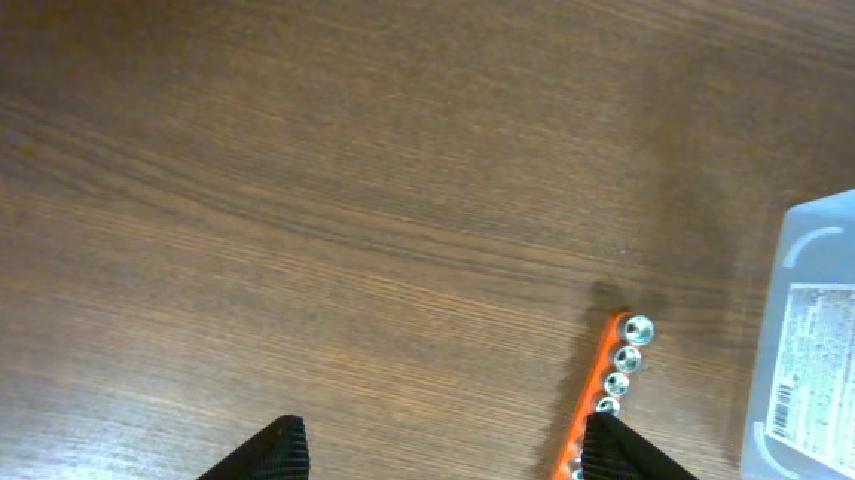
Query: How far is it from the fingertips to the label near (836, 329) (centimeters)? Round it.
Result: 20
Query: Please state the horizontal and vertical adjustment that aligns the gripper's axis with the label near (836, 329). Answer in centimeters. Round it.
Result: right 17, down 4
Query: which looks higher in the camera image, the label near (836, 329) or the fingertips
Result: the label near (836, 329)
